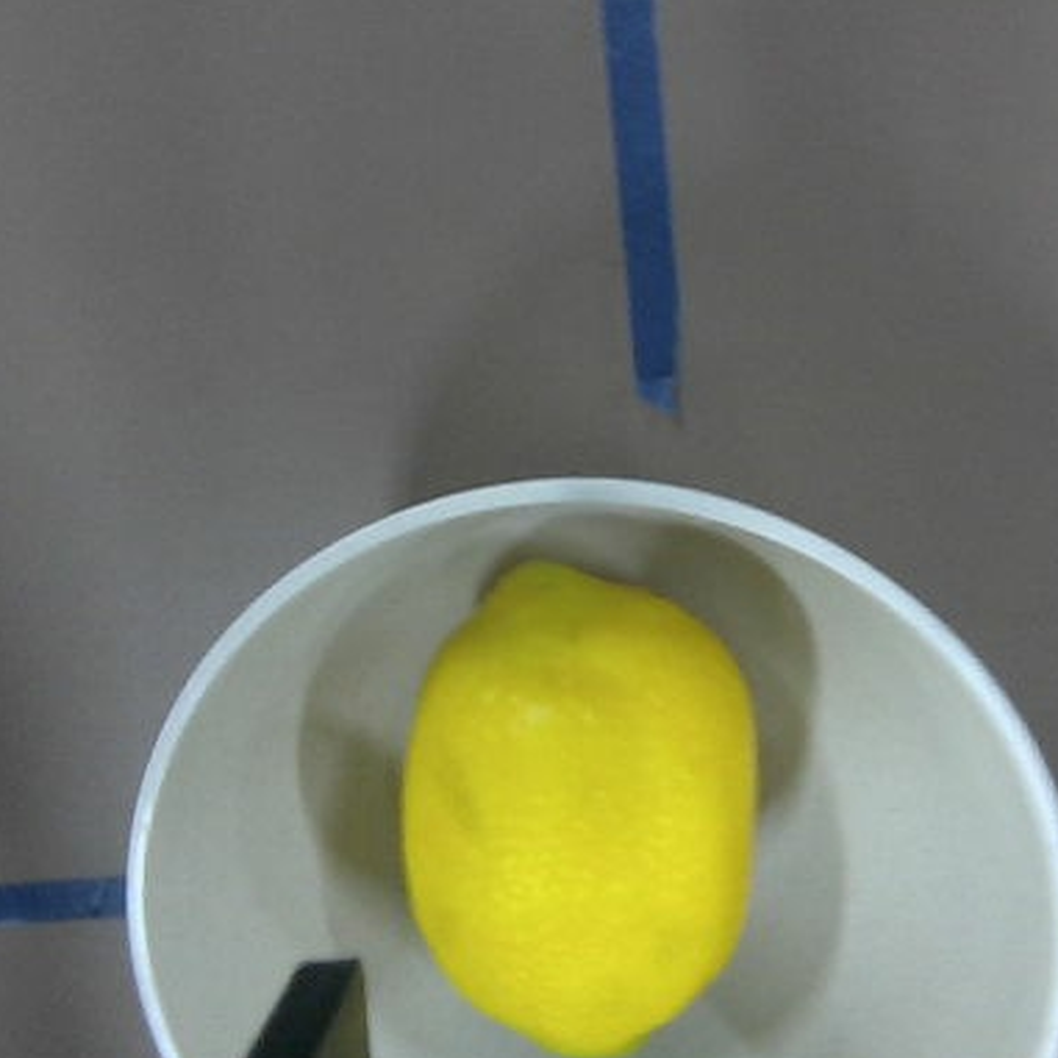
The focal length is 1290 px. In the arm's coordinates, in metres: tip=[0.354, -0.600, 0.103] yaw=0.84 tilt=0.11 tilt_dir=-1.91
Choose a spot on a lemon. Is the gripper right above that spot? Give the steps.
Lemon: at (581, 809)
Spot straight below the gripper: (761, 793)
Gap right in the image ≈ -0.028 m
Gap up in the image ≈ 0.004 m
Image right, in the arm's axes = (cos(yaw), sin(yaw)) = (cos(0.84), sin(0.84)) = (0.667, 0.745)
Image up, in the arm's axes = (-sin(yaw), cos(yaw)) = (-0.745, 0.667)
Move = gap right × image right + gap up × image up = -0.028 × (0.667, 0.745) + 0.004 × (-0.745, 0.667) = (-0.022, -0.018) m
Target = tip + move = (0.354, -0.600) + (-0.022, -0.018) = (0.332, -0.618) m
Length of the move = √((-0.022)² + (-0.018)²) = 0.028 m
Lined up (within 0.02 m)? 0.028 ≥ 0.02, so no
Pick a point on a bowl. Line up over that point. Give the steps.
Bowl: at (931, 909)
Spot straight below the gripper: (761, 793)
Gap right in the image ≈ 0.030 m
Gap up in the image ≈ -0.026 m
Image right, in the arm's axes = (cos(yaw), sin(yaw)) = (cos(0.84), sin(0.84)) = (0.667, 0.745)
Image up, in the arm's axes = (-sin(yaw), cos(yaw)) = (-0.745, 0.667)
Move = gap right × image right + gap up × image up = 0.030 × (0.667, 0.745) + (-0.026) × (-0.745, 0.667) = (0.039, 0.005) m
Target = tip + move = (0.354, -0.600) + (0.039, 0.005) = (0.393, -0.595) m
Length of the move = √(0.039² + 0.005²) = 0.039 m
Lined up to begin with (within 0.02 m)? 0.039 ≥ 0.02, so no
